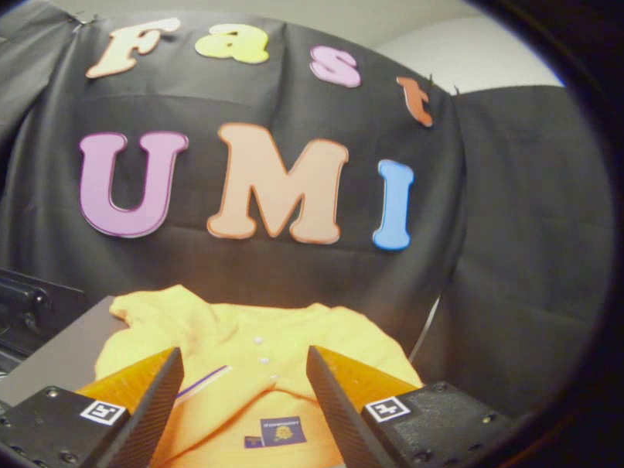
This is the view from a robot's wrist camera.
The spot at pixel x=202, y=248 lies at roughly 543mm from the camera.
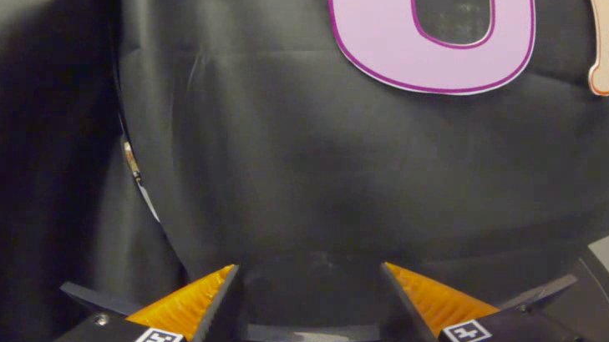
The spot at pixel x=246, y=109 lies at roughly 309mm from the camera.
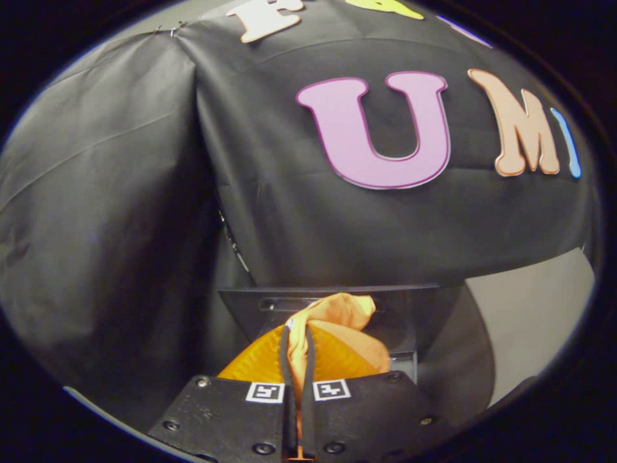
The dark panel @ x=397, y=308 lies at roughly 266mm from the camera.
